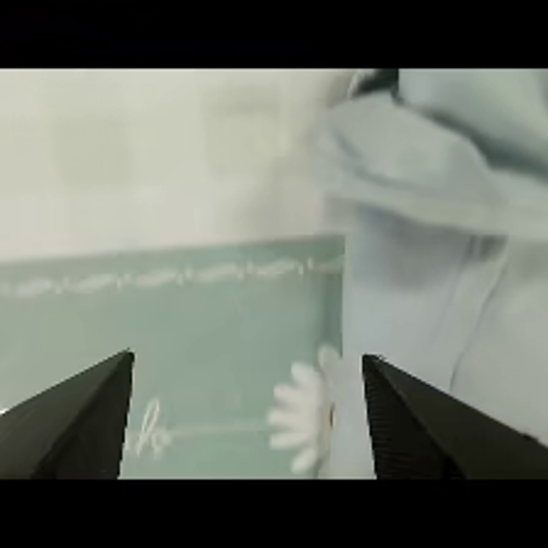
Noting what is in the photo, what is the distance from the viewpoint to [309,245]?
1.110 ft

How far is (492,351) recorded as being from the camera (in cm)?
37.5

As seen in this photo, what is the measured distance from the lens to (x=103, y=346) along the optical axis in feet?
1.160

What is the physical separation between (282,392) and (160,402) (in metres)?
0.078

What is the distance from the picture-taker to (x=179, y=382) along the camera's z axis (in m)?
0.367

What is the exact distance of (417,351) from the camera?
0.370 meters

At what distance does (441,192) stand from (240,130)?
11.7cm

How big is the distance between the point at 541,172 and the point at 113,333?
0.860ft

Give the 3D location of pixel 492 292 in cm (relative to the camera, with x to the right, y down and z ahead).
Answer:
(14.5, 0.5, 35.8)

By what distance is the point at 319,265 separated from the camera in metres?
0.344

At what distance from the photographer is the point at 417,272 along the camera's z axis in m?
0.350

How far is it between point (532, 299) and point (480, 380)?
0.205 feet

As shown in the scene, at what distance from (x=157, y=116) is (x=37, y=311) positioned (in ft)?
0.440

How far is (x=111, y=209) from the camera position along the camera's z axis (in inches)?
12.65

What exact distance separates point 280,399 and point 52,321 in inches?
5.85

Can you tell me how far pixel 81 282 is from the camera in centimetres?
33.7

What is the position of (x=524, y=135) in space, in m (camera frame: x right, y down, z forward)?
(0.146, -0.080, 0.319)

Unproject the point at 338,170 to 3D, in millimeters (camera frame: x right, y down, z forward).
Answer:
(46, -62, 321)
